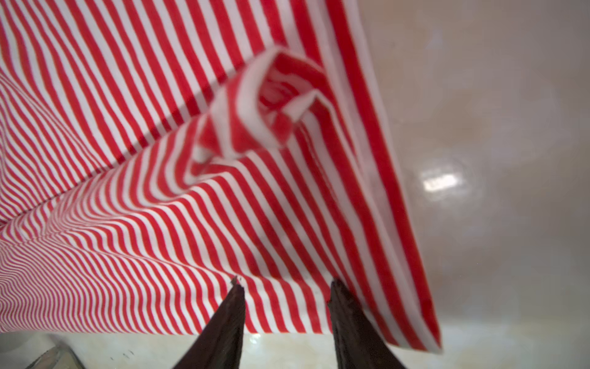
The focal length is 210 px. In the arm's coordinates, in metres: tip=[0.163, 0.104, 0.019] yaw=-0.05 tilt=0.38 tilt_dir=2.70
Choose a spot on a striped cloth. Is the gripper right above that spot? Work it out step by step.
Striped cloth: pixel (201, 80)
Going straight down, the gripper lands at: (292, 279)
Error right in the image ~ -0.039 m
Error up in the image ~ 0.086 m
Image right, in the arm's axes = (cos(yaw), sin(yaw)) = (cos(-0.05), sin(-0.05)) = (0.999, -0.050)
Image up, in the arm's axes = (-sin(yaw), cos(yaw)) = (0.050, 0.999)
Move = error right * image right + error up * image up = -0.039 * (0.999, -0.050) + 0.086 * (0.050, 0.999) = (-0.035, 0.088) m
Goal = tip + move = (0.163, 0.104) + (-0.035, 0.088) = (0.128, 0.192) m
Length of the move = sqrt((-0.035)**2 + 0.088**2) = 0.095 m
Lined up (within 0.02 m)? 0.095 >= 0.02, so no
